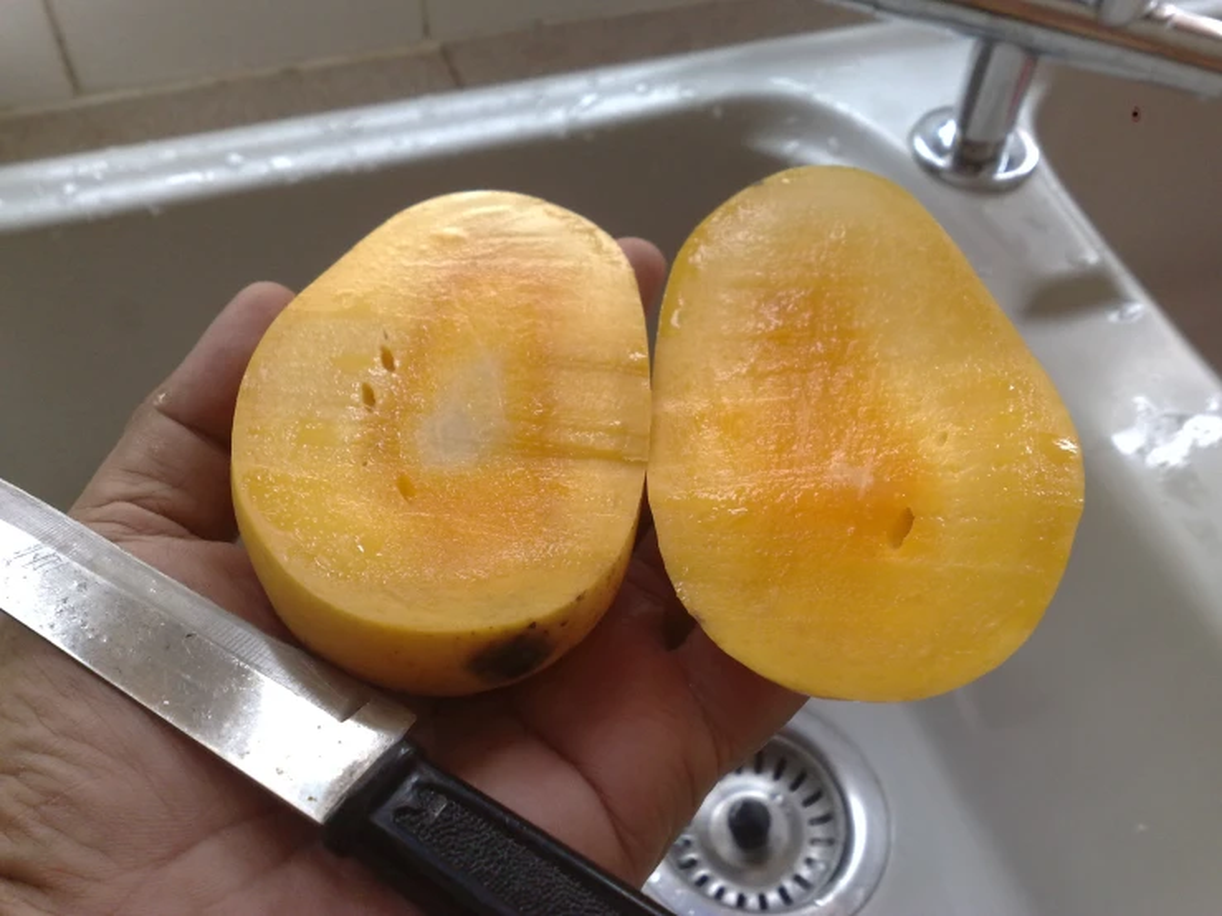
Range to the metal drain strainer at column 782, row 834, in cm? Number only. 53.3
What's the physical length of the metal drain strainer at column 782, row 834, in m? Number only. 0.075
